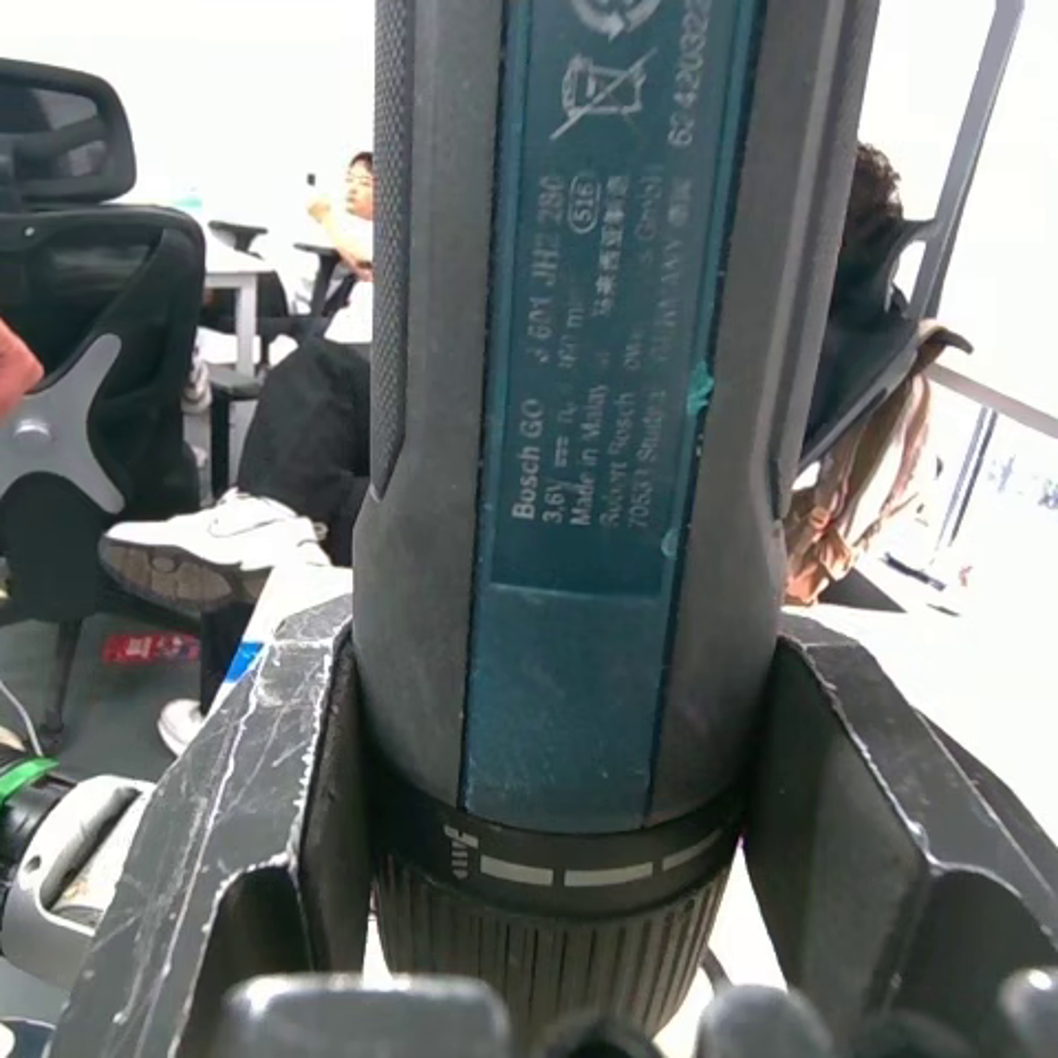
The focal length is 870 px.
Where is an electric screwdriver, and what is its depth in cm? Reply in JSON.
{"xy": [613, 181], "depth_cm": 5.6}
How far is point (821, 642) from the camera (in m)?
0.075
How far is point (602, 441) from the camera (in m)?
0.060
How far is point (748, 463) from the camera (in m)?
0.062
